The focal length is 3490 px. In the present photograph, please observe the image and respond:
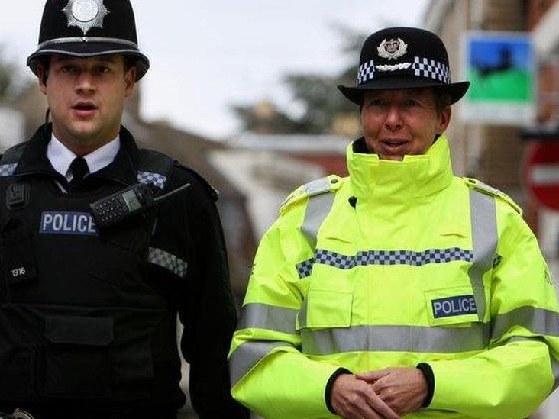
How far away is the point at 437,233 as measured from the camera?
35.9ft

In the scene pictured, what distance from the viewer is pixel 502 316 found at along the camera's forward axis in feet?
35.5

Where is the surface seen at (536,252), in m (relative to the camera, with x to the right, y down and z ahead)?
(0.81, 0.13, 10.96)

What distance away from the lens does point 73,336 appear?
11488 millimetres

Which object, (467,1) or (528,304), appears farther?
(467,1)

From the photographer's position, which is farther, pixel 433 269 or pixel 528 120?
pixel 528 120

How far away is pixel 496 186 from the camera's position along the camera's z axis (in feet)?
181

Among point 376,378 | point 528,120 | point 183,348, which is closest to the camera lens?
point 376,378

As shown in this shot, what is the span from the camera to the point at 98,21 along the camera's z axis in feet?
38.9

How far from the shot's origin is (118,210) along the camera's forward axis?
459 inches

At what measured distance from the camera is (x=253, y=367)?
35.8ft

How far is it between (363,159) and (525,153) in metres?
43.8

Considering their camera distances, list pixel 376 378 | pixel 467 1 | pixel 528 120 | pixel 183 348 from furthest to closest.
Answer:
1. pixel 467 1
2. pixel 528 120
3. pixel 183 348
4. pixel 376 378

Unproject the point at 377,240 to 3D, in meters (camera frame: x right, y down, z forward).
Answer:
(0.31, 0.10, 10.92)

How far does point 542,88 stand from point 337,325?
3831 centimetres

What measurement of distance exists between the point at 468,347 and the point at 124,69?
182 cm

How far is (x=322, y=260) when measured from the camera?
1097cm

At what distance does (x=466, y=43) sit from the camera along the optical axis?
40026mm

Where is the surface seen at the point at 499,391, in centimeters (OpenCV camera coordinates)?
(66, 55, 1053)

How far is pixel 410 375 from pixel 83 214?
171 centimetres

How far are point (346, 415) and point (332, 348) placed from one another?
49 centimetres

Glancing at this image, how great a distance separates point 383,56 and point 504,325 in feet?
3.46

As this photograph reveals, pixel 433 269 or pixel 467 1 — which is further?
pixel 467 1
